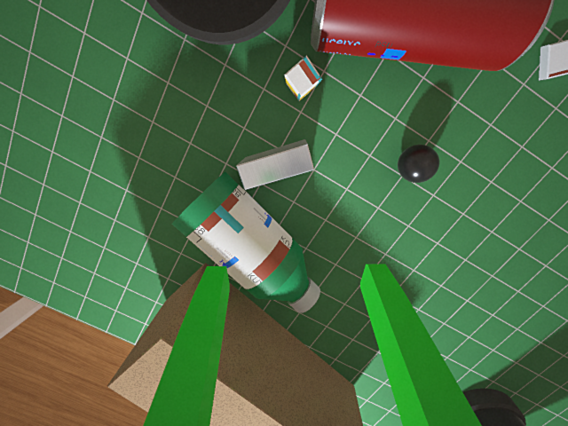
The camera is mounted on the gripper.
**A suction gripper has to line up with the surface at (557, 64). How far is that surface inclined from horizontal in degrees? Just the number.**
0

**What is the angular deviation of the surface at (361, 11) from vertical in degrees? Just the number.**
70

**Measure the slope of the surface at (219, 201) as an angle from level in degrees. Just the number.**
40

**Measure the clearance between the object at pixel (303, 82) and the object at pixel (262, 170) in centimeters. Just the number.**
3.0

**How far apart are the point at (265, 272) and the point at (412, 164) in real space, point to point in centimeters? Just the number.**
14.0

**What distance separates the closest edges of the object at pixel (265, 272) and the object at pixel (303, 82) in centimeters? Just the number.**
7.9

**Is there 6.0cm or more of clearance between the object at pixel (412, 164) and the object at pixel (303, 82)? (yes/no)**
Yes

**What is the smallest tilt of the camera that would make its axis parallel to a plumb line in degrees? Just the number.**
20

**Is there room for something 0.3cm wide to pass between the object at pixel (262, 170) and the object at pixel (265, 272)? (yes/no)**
Yes

